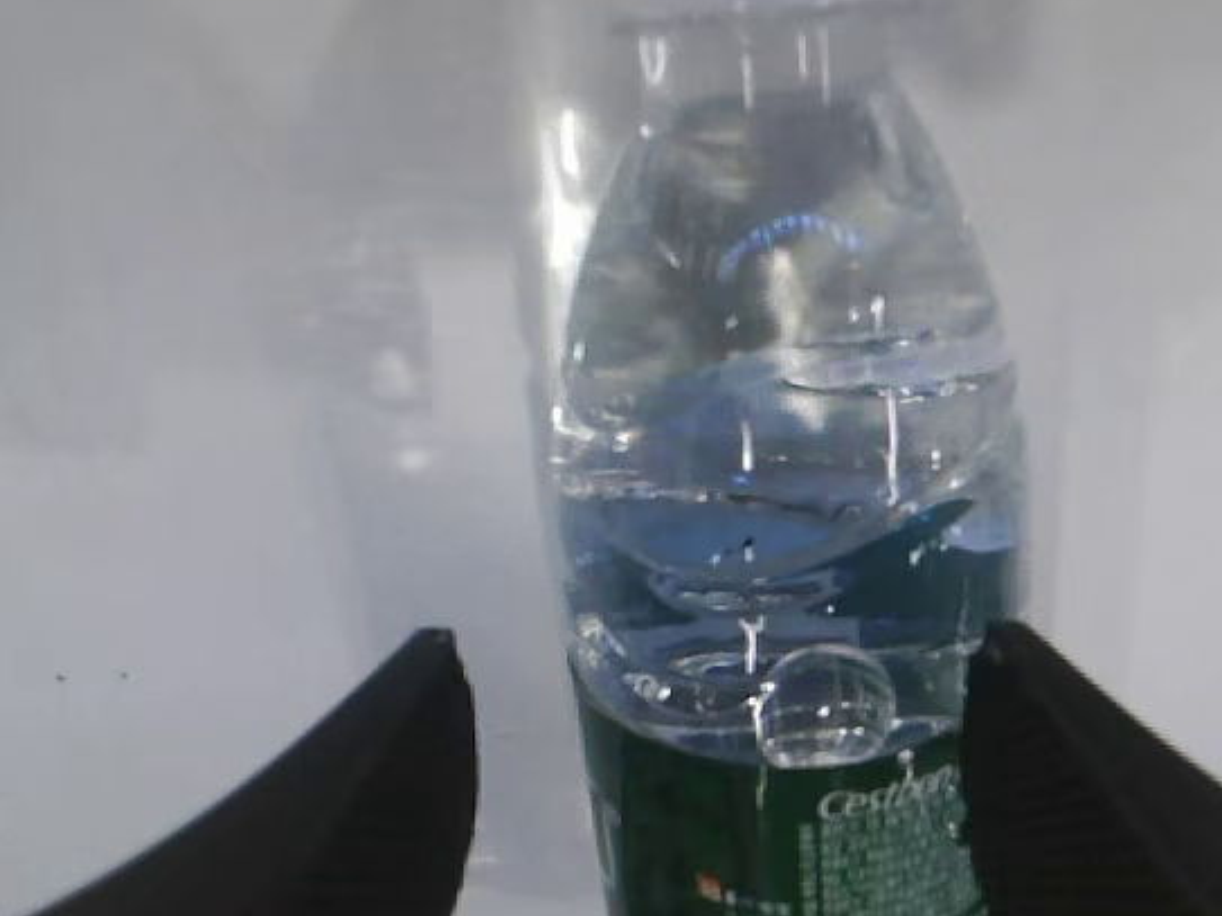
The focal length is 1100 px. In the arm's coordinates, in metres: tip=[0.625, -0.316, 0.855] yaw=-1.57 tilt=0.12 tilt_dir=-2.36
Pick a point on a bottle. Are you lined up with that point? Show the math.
Bottle: at (761, 795)
Where the gripper would land: (713, 645)
Offset right in the image ≈ 0.005 m
Offset up in the image ≈ -0.018 m
Image right, in the arm's axes = (cos(yaw), sin(yaw)) = (cos(-1.57), sin(-1.57)) = (0.001, -1.000)
Image up, in the arm's axes = (-sin(yaw), cos(yaw)) = (1.000, 0.001)
Move = offset right · image right + offset up · image up = 0.005 · (0.001, -1.000) + (-0.018) · (1.000, 0.001) = (-0.018, -0.005) m
New position = tip + move = (0.625, -0.316) + (-0.018, -0.005) = (0.607, -0.321) m
Distance to move = √((-0.018)² + (-0.005)²) = 0.019 m
Lined up (within 0.02 m)? 0.019 < 0.02, so yes
